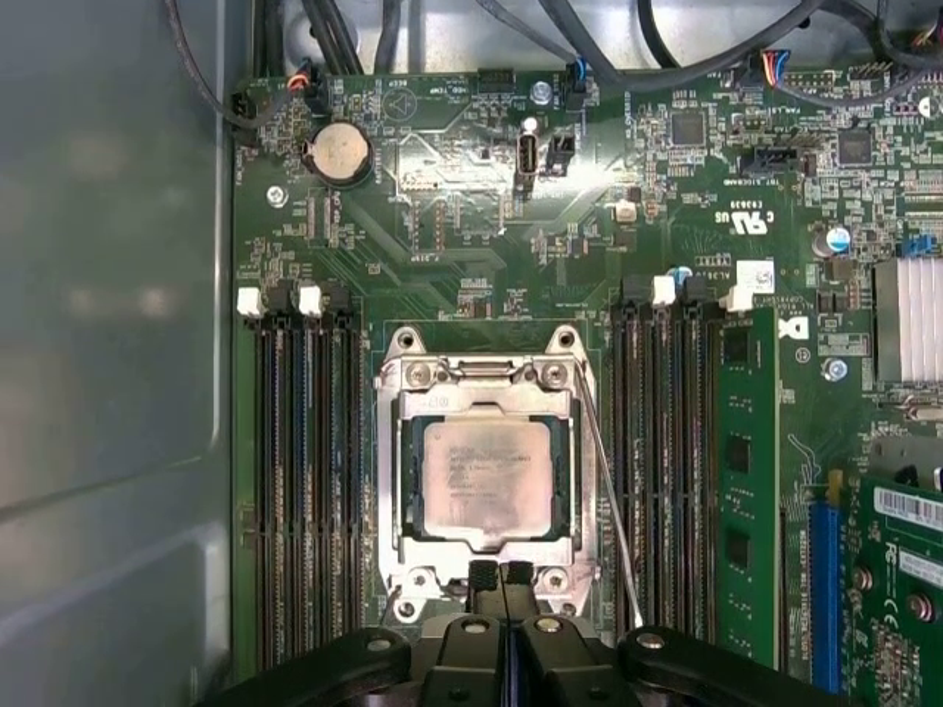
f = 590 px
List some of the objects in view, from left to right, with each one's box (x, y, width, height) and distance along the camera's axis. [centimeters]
- black cable: [165, 0, 127, 130], 19.3 cm
- green expansion card: [233, 69, 710, 628], 20.5 cm
- black memory slot: [255, 331, 21, 339], 20.2 cm
- black cable: [262, 0, 22, 77], 22.4 cm
- black cable: [302, 0, 44, 74], 21.8 cm
- black memory slot: [312, 328, 22, 319], 20.3 cm
- black cable: [320, 0, 44, 75], 21.9 cm
- black cable: [374, 0, 28, 74], 22.2 cm
- silver CPU processor: [374, 326, 226, 297], 19.5 cm
- black cable: [539, 0, 286, 93], 17.3 cm
- black memory slot: [654, 309, 24, 318], 19.9 cm
- black memory slot: [681, 306, 25, 333], 19.8 cm
- black cable: [774, 69, 154, 40], 18.9 cm
- blue expansion slot: [810, 502, 31, 192], 19.2 cm

